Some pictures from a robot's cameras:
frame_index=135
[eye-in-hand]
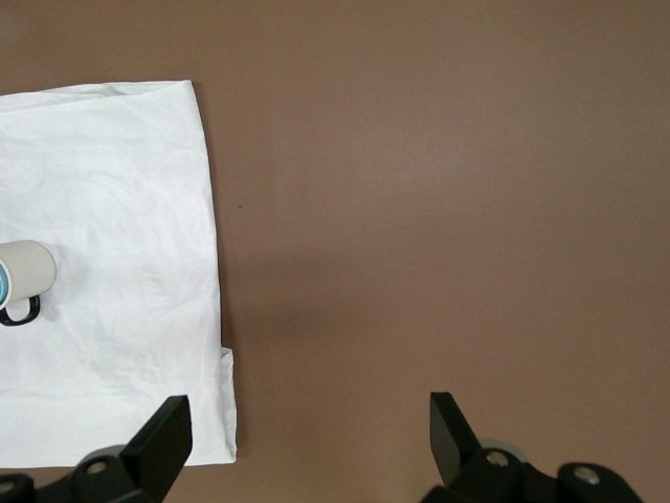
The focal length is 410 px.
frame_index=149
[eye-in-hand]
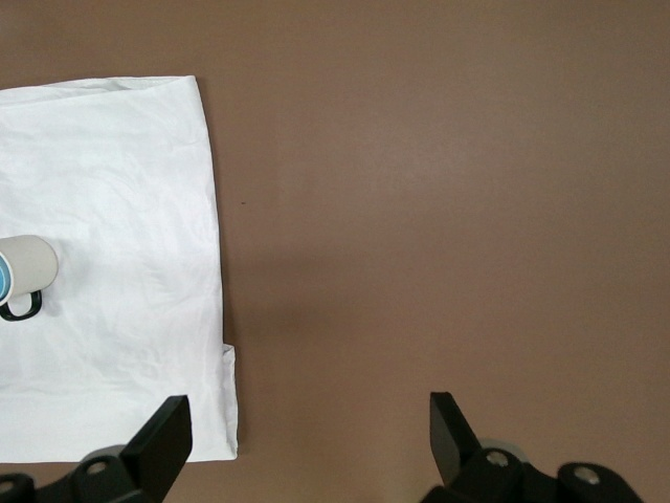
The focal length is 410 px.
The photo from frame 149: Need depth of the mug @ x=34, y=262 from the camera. 0.589 metres
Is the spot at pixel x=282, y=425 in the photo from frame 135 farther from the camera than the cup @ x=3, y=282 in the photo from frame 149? yes
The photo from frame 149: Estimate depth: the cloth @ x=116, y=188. 0.617 metres
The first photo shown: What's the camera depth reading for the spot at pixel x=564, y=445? 0.641 metres
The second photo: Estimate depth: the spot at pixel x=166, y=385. 0.645 metres
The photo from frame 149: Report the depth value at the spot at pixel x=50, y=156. 0.613 metres
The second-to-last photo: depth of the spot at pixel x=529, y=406 0.635 metres
